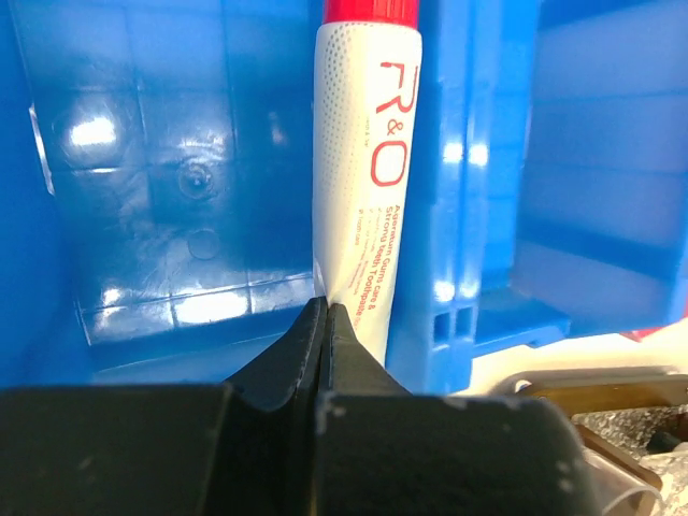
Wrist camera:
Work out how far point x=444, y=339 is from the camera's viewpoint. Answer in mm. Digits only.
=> 157
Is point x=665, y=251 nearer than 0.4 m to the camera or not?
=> Yes
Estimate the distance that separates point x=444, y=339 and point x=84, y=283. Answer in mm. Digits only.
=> 169
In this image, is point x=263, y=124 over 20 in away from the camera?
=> No
